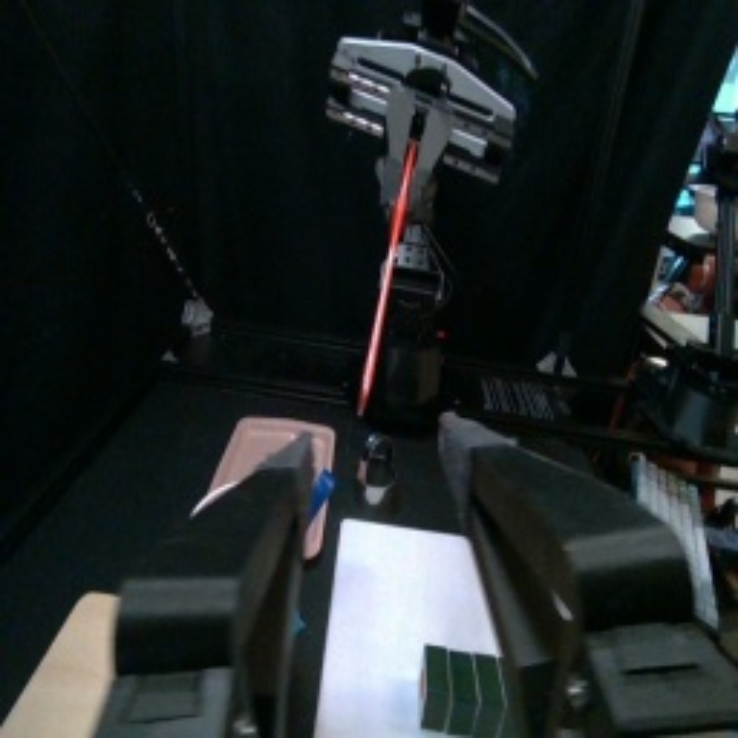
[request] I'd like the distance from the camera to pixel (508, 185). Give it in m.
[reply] 0.851 m.
